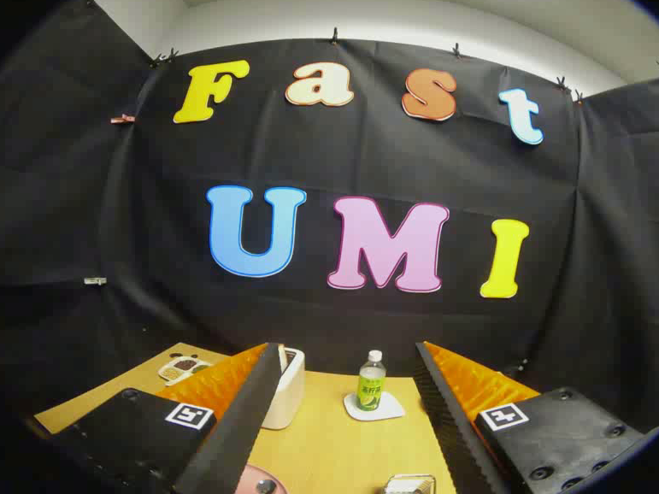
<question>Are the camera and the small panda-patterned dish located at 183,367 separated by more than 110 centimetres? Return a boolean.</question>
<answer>false</answer>
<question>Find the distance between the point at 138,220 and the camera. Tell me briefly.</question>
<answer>87.6 centimetres.</answer>
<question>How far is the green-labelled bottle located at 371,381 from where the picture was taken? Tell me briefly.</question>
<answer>About 57.1 centimetres.</answer>
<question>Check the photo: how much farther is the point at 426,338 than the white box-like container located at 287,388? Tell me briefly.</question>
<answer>Close to 32.0 centimetres.</answer>
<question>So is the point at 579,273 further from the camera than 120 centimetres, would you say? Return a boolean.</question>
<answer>false</answer>
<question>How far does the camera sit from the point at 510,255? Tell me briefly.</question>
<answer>It's 78.1 centimetres away.</answer>
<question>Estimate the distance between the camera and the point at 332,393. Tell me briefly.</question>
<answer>Roughly 70.5 centimetres.</answer>
